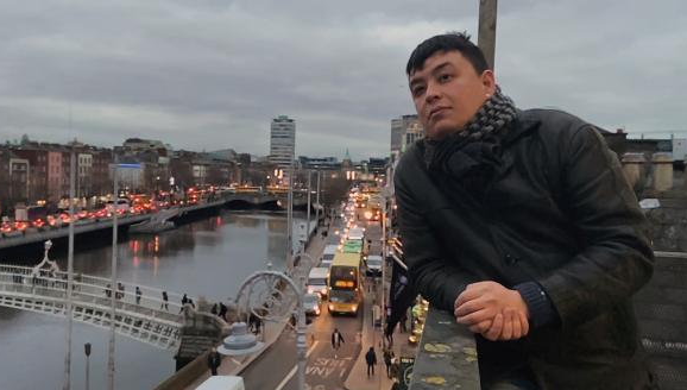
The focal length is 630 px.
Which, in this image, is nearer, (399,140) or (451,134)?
(451,134)

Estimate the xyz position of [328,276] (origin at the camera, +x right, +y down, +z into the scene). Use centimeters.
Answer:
(-79, 429, 3327)

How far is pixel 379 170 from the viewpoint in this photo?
138ft

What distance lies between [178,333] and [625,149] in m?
18.4

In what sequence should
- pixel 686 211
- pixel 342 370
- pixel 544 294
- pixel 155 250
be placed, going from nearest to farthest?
pixel 544 294 → pixel 686 211 → pixel 342 370 → pixel 155 250

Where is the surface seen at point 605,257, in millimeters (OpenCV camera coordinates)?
(881, 211, 2166)

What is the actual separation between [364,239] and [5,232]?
3035 centimetres

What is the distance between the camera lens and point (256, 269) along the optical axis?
160 feet

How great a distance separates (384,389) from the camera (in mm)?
19352

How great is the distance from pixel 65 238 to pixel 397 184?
6392 cm

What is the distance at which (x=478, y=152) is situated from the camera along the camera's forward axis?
7.78ft

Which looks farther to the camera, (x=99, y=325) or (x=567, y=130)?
(x=99, y=325)

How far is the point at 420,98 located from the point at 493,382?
3.70 feet

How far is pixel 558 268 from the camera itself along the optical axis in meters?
2.35

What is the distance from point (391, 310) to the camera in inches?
124

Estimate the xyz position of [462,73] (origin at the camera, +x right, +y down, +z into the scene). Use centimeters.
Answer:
(46, -47, 248)

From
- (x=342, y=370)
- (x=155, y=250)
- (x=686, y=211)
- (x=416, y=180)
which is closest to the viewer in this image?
(x=416, y=180)

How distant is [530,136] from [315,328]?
25995mm

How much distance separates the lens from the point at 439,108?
8.15 ft

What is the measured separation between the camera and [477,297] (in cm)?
224

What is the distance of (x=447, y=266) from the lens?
8.70ft

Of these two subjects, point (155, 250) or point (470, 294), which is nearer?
point (470, 294)

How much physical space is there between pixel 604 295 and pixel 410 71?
3.67 feet
